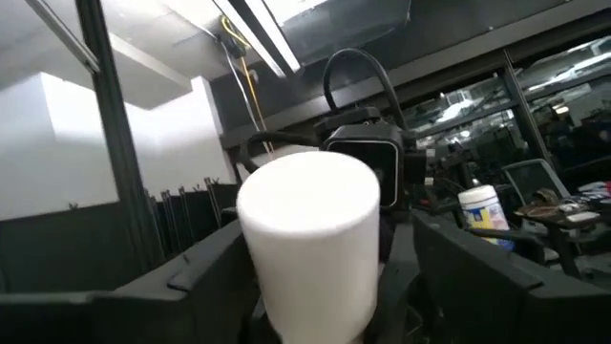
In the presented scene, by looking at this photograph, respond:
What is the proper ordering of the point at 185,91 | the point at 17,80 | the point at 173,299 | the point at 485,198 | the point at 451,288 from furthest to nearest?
the point at 185,91 > the point at 17,80 > the point at 485,198 > the point at 451,288 > the point at 173,299

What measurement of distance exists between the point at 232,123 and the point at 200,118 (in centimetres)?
37.0

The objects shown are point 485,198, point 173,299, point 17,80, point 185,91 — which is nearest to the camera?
point 173,299

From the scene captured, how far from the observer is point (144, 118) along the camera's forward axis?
143.21 inches

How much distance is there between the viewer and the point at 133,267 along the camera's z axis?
0.516 m

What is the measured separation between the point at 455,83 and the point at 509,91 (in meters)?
0.740

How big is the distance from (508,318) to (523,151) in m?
4.664

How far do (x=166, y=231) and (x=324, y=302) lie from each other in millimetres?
2769

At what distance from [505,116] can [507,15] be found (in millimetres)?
1192

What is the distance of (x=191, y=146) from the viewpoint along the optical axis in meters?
3.584

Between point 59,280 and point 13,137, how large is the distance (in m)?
1.676

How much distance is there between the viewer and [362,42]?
3.525 metres

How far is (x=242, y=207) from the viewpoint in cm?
8.7

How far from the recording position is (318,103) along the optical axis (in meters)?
3.704

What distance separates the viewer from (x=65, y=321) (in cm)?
3.6

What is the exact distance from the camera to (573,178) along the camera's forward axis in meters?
3.706

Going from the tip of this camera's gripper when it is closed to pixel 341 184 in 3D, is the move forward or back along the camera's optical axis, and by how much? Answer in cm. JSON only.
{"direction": "back", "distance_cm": 1.9}

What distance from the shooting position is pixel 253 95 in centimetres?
379.8

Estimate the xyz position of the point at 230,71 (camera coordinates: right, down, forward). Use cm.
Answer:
(-105.2, -130.9, 400.9)

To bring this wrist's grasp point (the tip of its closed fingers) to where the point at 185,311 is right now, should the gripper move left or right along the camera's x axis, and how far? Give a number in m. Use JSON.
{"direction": "left", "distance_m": 0.034}

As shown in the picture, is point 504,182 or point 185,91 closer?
point 504,182

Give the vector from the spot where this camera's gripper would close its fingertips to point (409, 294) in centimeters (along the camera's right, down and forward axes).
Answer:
(3.1, 3.4, 2.4)

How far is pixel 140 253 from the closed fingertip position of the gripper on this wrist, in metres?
0.520

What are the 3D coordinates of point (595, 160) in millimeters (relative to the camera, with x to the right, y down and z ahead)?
(3401, -147, 3689)

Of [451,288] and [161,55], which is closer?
[451,288]

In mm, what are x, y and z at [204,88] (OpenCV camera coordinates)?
(-1318, -1033, 3811)
